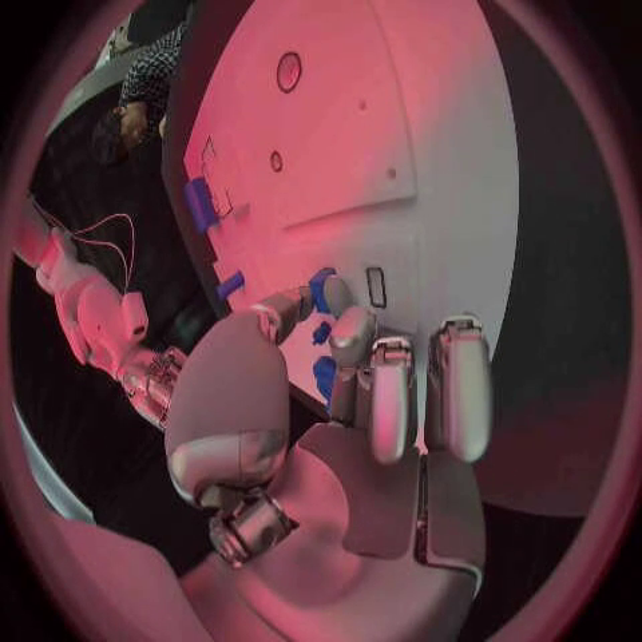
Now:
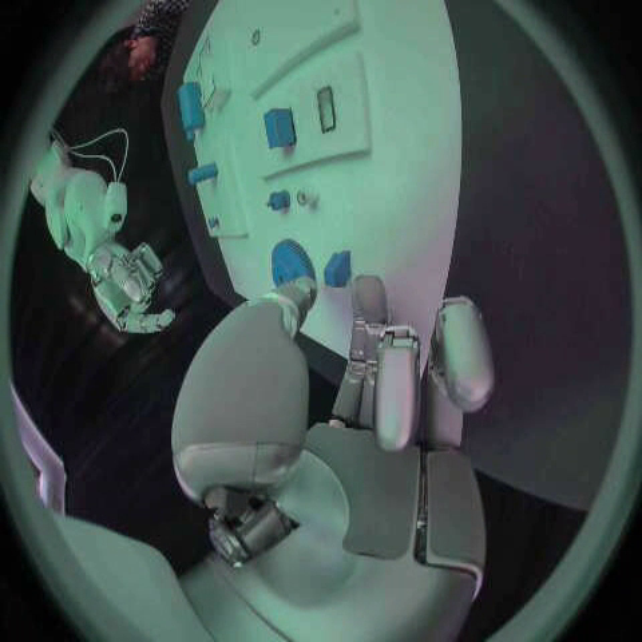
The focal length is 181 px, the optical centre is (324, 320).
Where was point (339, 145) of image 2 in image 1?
[389, 318]
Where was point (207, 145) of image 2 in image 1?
[225, 243]
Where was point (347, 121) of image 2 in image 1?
[398, 300]
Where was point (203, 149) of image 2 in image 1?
[220, 244]
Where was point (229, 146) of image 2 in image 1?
[253, 259]
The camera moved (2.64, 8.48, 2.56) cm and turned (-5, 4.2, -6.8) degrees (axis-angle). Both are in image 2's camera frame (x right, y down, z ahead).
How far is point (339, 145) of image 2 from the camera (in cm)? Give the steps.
Match in image 1: (389, 318)
Lens distortion: small
Without the rotation = (389, 318) rotated by (5, -4.2, 6.8) degrees = (375, 309)
Shift in y = 309 − 145 = 164 px
Pixels from centre = 309 − 320 = -11 px
Depth = (focal length × move down − pixels from centre × move ahead) ÷ shift = (181 × 8.48 − (-11) × 2.56) ÷ 164 = (1534.88 − (-28.16)) ÷ 164 = 1563.04 ÷ 164 = 9.5 cm
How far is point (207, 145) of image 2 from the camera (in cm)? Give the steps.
Match in image 1: (225, 243)
Lens distortion: too large to triangulate
Estimated depth ≈ 19.3 cm
